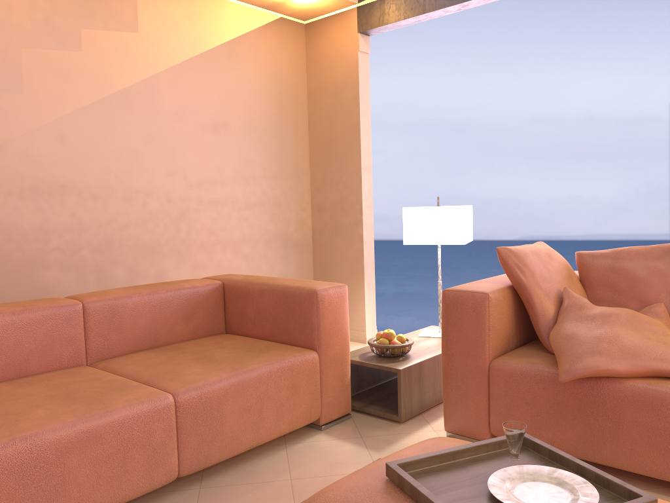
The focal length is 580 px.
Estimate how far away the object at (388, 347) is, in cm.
296.8
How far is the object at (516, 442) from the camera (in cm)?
151.7
